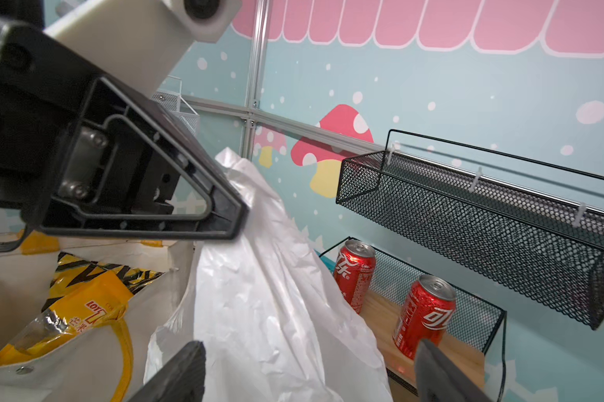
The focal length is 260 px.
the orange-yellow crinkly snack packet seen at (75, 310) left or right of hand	left
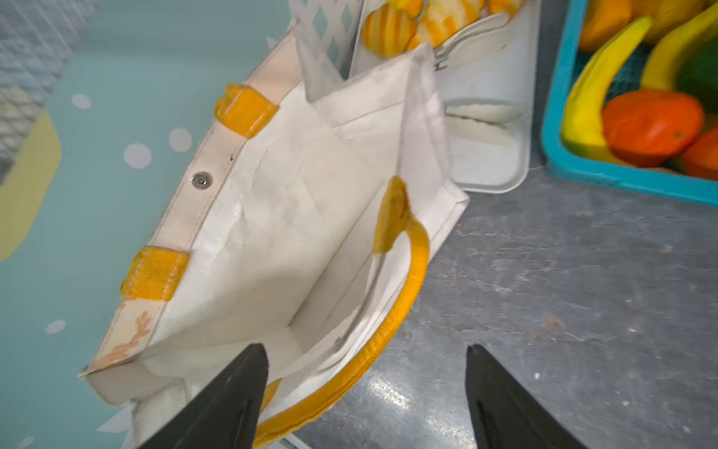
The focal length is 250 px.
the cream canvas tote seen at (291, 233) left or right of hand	left
